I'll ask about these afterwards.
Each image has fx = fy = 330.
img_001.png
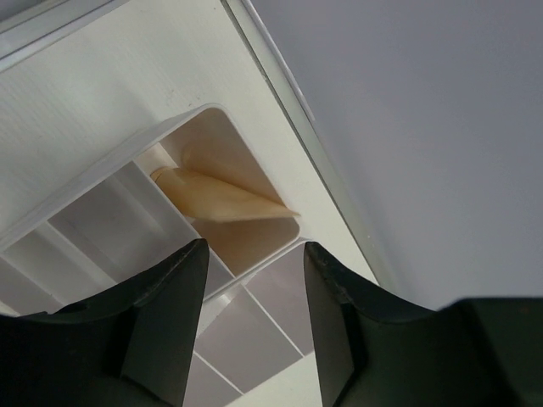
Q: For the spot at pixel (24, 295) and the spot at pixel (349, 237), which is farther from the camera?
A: The spot at pixel (349, 237).
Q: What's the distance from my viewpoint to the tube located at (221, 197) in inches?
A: Around 8in.
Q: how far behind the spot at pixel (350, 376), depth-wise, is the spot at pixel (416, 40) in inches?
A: Around 7in.
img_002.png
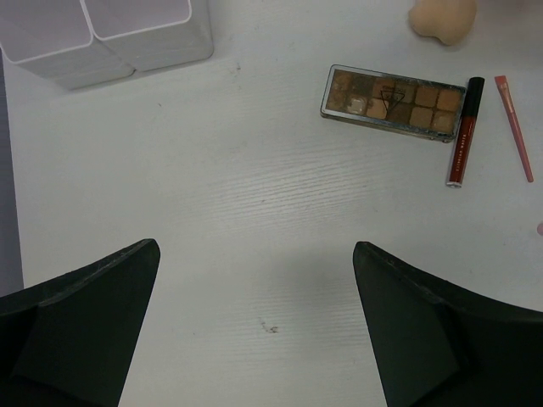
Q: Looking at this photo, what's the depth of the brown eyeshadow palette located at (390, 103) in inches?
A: Around 13in.
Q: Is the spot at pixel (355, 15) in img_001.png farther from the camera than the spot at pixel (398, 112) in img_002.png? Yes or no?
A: No.
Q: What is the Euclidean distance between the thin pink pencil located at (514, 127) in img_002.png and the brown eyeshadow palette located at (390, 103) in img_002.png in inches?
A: Around 4in.
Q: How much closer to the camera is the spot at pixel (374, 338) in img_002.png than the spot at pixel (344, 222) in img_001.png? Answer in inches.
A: 12in.
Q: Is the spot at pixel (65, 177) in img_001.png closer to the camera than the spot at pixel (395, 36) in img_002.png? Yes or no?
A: Yes.
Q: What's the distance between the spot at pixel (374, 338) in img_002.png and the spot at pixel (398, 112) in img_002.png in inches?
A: Around 10in.
